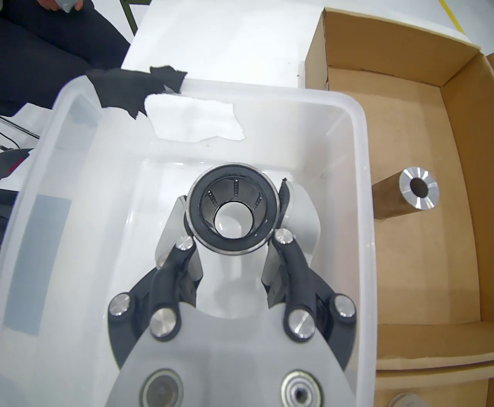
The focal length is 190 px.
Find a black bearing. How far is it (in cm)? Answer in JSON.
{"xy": [270, 210], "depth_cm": 10.3}
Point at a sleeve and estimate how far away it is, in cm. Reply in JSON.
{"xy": [386, 200], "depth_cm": 16.0}
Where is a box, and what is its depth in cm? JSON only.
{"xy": [423, 251], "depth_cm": 17.7}
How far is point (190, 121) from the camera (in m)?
0.14
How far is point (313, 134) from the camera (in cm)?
14.1
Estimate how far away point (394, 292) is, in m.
0.17
